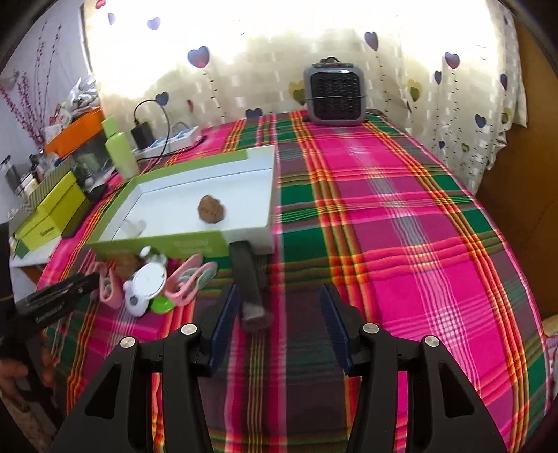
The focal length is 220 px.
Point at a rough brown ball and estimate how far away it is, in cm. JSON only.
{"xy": [210, 208], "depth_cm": 20.8}
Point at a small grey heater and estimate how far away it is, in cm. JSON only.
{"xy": [334, 85], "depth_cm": 31.6}
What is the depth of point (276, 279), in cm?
16.8
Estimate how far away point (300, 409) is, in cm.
9.8
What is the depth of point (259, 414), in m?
0.098
